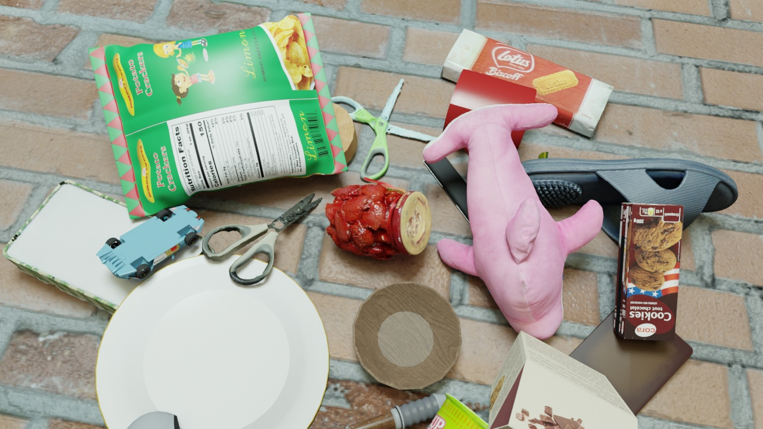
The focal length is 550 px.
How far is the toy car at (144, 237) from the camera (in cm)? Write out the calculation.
Edge pixels: (109, 269), (194, 211)
True span parallel to the image plane ≈ 11.0 cm
Apparent span = sqrt((194 - 109)^2 + (269 - 211)^2) = 103 px
Distance = focal length * true span / apparent span = 550 * 11.0 / 103 = 58.7 cm
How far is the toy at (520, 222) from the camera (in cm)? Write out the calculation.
Edge pixels: (541, 102), (541, 339)
True span parallel to the image plane ≈ 25.1 cm
Apparent span = 339 - 102 = 237 px
Distance = focal length * true span / apparent span = 550 * 25.1 / 237 = 58.2 cm
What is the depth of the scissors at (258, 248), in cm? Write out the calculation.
Edge pixels: (202, 244), (320, 202)
True span parallel to the image plane ≈ 14.5 cm
Apparent span = sqrt((320 - 202)^2 + (244 - 202)^2) = 125 px
Distance = focal length * true span / apparent span = 550 * 14.5 / 125 = 63.8 cm
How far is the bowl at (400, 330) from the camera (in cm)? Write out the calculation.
Edge pixels: (352, 338), (461, 338)
True span parallel to the image plane ≈ 11.8 cm
Apparent span = 461 - 352 = 109 px
Distance = focal length * true span / apparent span = 550 * 11.8 / 109 = 59.5 cm
